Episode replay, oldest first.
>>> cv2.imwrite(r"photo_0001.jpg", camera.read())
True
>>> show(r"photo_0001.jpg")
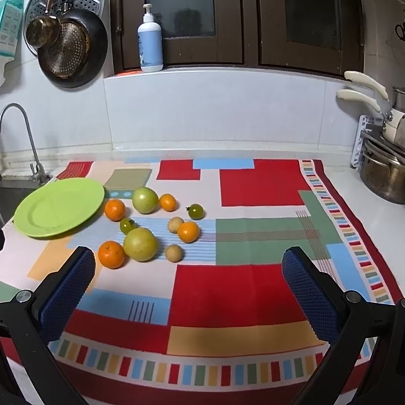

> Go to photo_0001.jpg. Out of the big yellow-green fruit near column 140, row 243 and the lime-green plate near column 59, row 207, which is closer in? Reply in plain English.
It looks like the big yellow-green fruit is nearer.
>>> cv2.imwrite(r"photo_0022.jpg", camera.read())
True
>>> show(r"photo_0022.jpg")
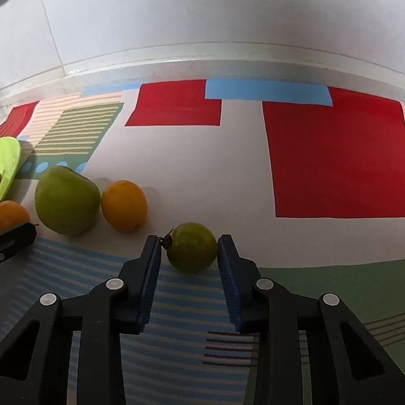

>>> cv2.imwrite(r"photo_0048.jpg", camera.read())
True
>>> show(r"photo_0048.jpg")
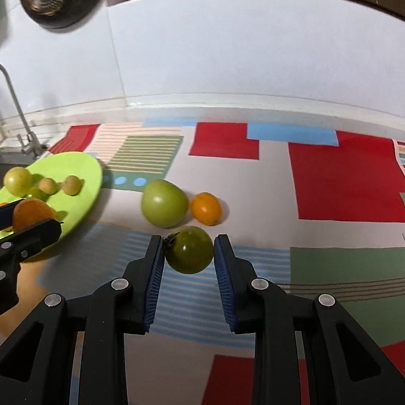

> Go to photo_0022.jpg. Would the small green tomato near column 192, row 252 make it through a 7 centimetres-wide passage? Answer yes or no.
yes
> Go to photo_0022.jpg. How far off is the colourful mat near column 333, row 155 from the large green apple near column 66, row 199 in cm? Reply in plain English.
Around 22.0 centimetres, point to point.
